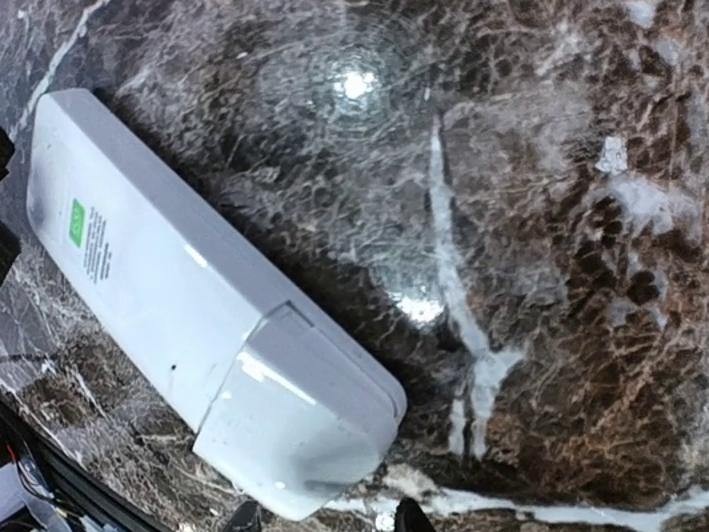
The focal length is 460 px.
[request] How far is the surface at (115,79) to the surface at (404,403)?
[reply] Straight line: 11.9 cm.
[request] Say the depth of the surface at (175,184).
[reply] That's 10.4 cm.
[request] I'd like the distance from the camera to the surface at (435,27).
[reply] Looks like 7.2 cm.
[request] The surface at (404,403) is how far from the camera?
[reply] I'd estimate 9.5 cm.
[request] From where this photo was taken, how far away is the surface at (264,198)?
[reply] I'd say 10.1 cm.
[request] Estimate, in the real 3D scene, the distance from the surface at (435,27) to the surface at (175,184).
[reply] That's roughly 7.0 cm.
